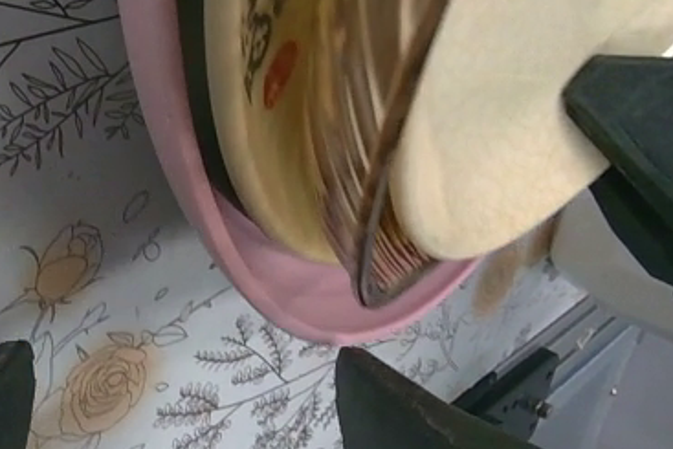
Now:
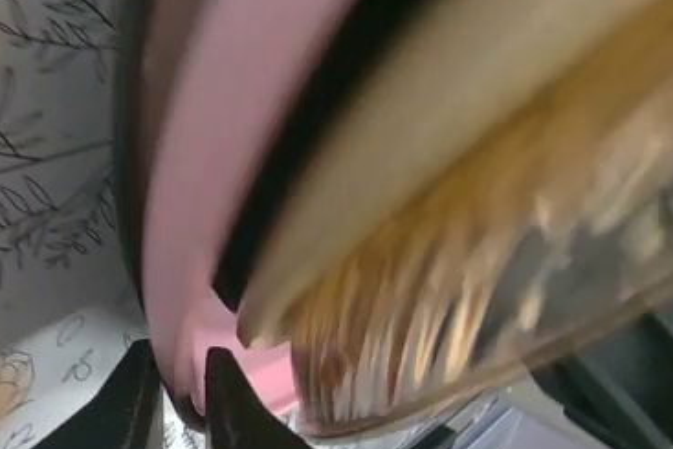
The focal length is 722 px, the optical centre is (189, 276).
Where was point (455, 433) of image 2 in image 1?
[558, 358]
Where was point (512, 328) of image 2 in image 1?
moved
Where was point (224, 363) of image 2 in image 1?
moved
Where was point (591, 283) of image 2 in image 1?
moved
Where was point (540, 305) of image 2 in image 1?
moved
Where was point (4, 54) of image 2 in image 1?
out of view
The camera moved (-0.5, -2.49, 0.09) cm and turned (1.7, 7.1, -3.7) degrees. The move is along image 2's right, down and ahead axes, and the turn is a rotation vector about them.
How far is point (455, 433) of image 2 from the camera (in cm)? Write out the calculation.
Match in image 1: (558, 358)
Lens distortion: small
With the camera's turn undone = (558, 358) rotated by (-1.7, -7.1, 3.7) degrees = (446, 395)
Shift in y = 395 - 433 = -38 px
Pixels from centre = 395 - 276 = 119 px
Depth = (focal length · move down - pixels from centre · move ahead) / shift = (722 · (-2.49) - 119 · 0.09) / (-38) = (-1797.78 - 10.71) / (-38) = -1808.49 / (-38) = 47.6 cm
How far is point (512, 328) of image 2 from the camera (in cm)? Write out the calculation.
Match in image 1: it moved, so can't triangulate
Estimated depth ≈ 9.4 cm
